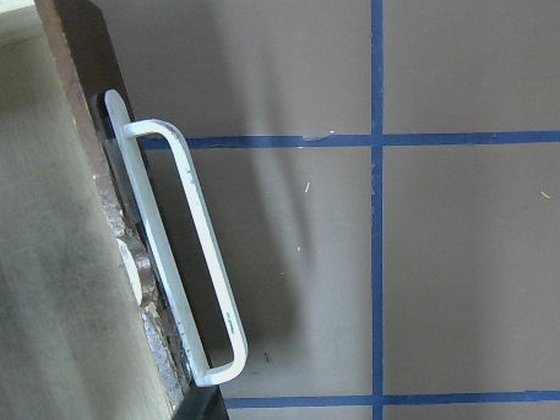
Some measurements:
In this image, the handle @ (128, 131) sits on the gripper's left.
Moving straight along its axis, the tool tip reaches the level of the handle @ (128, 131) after 20.1cm.
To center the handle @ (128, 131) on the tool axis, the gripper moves 15.0cm to the left and 7.5cm up.
